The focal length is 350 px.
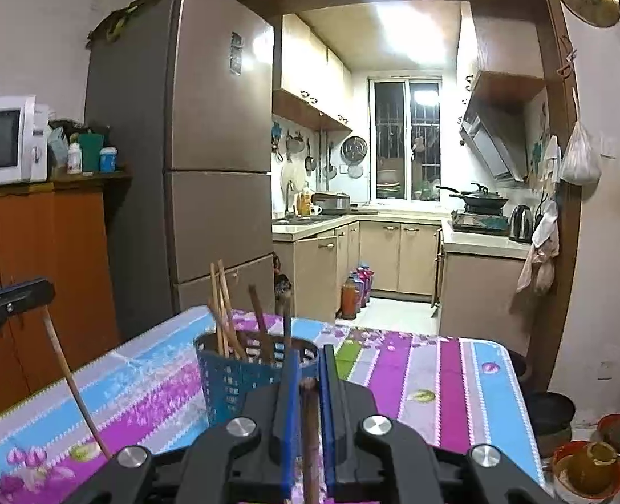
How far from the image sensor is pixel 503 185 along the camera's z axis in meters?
2.34

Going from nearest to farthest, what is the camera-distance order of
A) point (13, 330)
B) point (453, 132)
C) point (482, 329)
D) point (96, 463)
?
point (96, 463) → point (13, 330) → point (482, 329) → point (453, 132)

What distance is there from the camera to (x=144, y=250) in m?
1.07

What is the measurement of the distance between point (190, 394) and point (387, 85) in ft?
12.12

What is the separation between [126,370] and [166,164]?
0.64 metres

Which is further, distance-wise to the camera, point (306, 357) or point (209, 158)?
point (209, 158)

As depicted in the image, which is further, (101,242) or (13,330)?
(101,242)

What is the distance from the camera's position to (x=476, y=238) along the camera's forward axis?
5.829ft

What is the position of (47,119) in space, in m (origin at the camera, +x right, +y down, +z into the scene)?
(-0.789, -0.417, 0.784)

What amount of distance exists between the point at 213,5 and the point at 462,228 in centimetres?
188.5

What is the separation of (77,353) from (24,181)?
559 millimetres

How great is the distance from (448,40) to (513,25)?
49.41 inches

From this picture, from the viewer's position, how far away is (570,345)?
1.18 meters

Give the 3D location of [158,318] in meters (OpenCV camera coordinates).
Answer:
(-0.513, 0.221, 1.095)

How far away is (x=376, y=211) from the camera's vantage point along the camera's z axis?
11.085ft

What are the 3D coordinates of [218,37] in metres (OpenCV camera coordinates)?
(-0.318, -0.761, 1.042)

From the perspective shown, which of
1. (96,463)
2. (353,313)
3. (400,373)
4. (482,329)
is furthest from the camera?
(353,313)

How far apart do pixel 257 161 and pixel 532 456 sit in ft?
4.28

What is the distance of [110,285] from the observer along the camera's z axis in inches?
41.23

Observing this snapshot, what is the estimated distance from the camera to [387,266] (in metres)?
3.23

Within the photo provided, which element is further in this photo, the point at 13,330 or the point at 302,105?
the point at 302,105

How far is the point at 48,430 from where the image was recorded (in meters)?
0.36

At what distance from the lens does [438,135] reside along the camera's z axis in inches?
133.02
